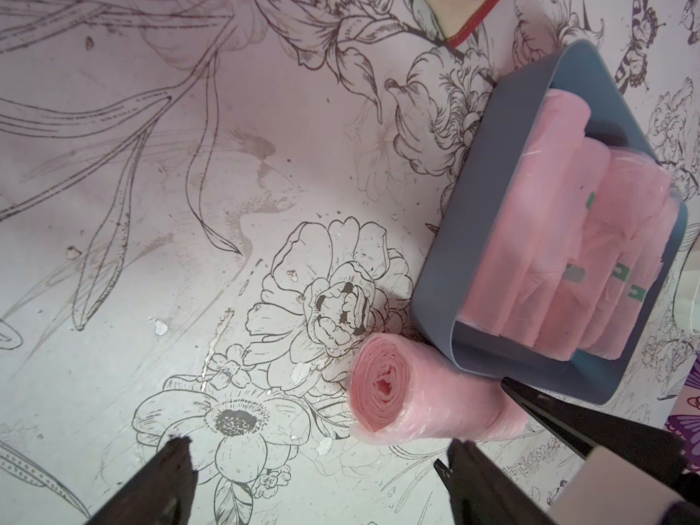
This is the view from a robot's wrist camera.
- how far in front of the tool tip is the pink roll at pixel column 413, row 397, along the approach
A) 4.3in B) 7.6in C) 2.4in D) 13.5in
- C
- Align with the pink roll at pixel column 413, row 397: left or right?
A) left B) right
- B
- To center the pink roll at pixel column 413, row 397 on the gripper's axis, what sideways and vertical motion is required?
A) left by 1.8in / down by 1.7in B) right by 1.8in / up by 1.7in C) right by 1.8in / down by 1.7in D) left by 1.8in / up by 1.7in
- C
